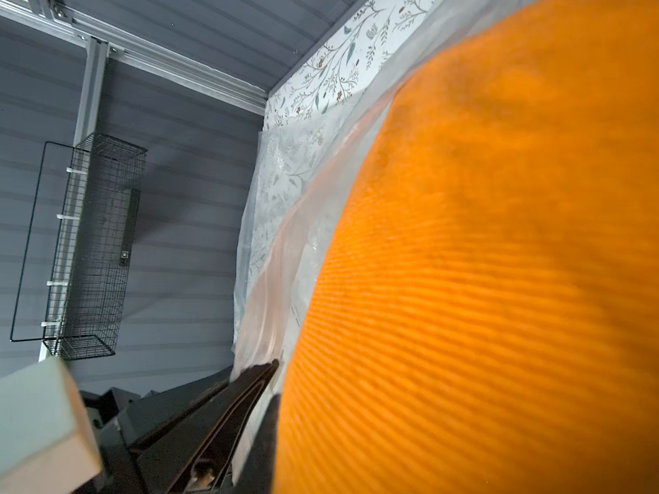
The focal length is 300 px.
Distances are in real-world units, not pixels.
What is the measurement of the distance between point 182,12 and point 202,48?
0.303ft

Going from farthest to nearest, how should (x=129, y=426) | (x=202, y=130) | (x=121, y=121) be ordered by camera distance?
1. (x=202, y=130)
2. (x=121, y=121)
3. (x=129, y=426)

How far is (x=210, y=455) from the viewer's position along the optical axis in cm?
14.7

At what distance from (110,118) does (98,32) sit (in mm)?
153

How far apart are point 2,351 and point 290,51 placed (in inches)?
30.39

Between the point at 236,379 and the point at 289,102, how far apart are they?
0.588 m

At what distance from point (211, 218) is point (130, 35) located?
0.394m

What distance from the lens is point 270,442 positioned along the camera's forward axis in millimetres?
74

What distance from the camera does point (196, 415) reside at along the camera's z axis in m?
0.150

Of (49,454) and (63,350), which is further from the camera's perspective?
(63,350)

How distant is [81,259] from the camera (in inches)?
23.14

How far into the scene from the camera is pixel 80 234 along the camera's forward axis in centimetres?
58.5

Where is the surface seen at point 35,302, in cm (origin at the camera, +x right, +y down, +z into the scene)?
(-56.0, 9.8, 54.6)

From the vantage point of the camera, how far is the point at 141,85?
648 mm

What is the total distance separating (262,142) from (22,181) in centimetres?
47.2

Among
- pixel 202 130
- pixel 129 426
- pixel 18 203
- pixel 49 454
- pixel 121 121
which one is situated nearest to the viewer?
pixel 49 454

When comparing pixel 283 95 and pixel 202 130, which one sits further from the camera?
pixel 202 130

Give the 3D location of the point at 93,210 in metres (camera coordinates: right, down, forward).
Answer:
(-0.487, -0.071, 0.595)

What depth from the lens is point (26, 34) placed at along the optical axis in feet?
1.749

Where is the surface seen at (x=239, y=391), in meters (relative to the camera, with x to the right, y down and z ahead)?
(-0.049, 0.072, 0.160)

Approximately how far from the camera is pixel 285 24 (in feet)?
1.825

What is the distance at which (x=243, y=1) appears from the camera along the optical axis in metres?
0.513
